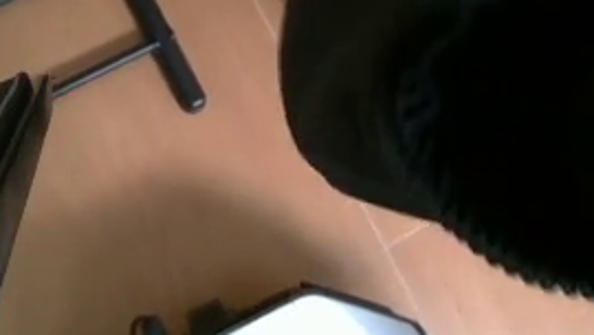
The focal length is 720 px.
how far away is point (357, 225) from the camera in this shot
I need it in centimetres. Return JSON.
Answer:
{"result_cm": 115.7}
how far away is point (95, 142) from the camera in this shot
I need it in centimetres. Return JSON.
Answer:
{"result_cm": 107.3}
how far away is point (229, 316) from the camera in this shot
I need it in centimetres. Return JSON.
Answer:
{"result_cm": 109.5}
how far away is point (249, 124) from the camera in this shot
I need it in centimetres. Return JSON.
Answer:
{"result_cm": 113.5}
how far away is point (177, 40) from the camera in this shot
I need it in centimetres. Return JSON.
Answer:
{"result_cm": 109.6}
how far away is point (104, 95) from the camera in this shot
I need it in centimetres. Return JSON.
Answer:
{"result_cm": 108.3}
